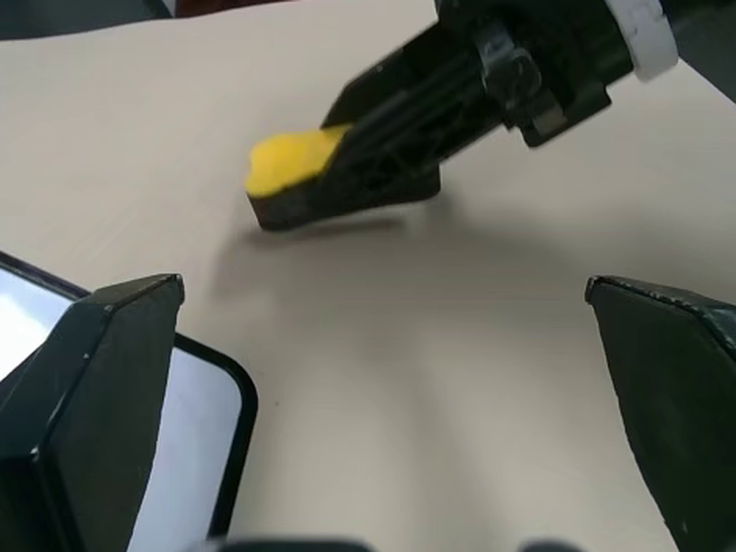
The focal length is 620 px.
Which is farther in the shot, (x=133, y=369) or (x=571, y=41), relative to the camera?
(x=571, y=41)

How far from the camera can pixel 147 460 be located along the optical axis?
0.086 metres

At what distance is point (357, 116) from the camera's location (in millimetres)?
199

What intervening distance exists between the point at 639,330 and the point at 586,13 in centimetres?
10.1

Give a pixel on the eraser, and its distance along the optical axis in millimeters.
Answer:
(292, 161), 207 millimeters

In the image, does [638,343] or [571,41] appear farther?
[571,41]

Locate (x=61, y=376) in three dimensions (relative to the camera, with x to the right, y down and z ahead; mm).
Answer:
(-32, 11, 63)

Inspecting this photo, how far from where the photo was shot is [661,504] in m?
0.085

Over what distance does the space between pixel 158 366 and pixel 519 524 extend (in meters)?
0.108

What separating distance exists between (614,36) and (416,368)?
0.111 meters

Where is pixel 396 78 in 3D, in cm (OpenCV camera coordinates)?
(0.8, -6.2, 19.2)

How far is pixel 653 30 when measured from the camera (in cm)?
15.5

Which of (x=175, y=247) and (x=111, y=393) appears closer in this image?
(x=111, y=393)

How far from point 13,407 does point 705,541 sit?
7.9 centimetres

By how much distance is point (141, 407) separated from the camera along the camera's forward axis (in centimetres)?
8.1

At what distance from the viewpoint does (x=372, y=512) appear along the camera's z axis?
0.164 meters

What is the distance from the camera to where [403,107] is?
0.566ft

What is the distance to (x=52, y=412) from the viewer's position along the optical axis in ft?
0.195
